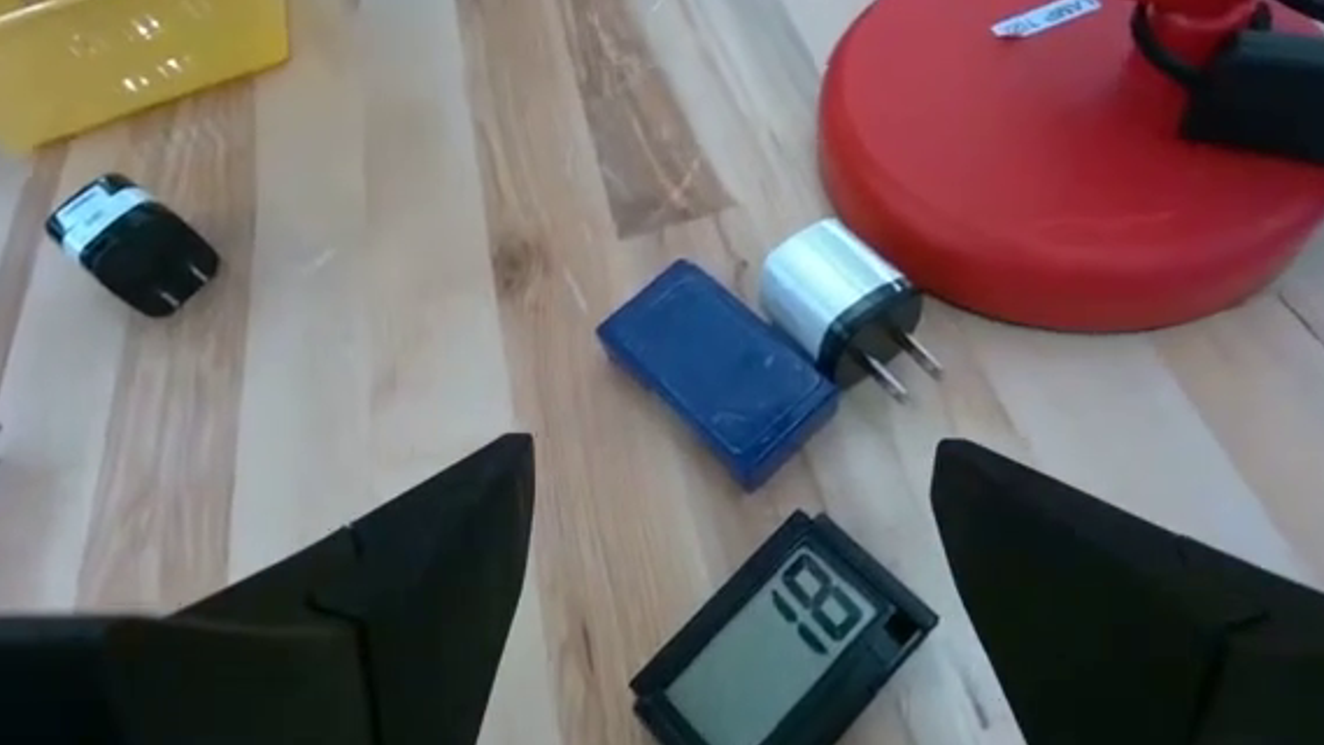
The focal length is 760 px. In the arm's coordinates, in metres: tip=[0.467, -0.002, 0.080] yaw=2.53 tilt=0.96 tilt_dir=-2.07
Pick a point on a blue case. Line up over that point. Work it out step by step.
Blue case: at (715, 371)
Spot straight below the gripper: (770, 607)
Gap right in the image ≈ -0.009 m
Gap up in the image ≈ 0.061 m
Image right, in the arm's axes = (cos(yaw), sin(yaw)) = (cos(2.53), sin(2.53)) = (-0.819, 0.574)
Image up, in the arm's axes = (-sin(yaw), cos(yaw)) = (-0.574, -0.819)
Move = gap right * image right + gap up * image up = -0.009 * (-0.819, 0.574) + 0.061 * (-0.574, -0.819) = (-0.028, -0.055) m
Goal = tip + move = (0.467, -0.002) + (-0.028, -0.055) = (0.439, -0.057) m
Length of the move = sqrt((-0.028)^2 + (-0.055)^2) = 0.062 m
Lined up before the move (within 0.02 m)? 0.062 >= 0.02, so no
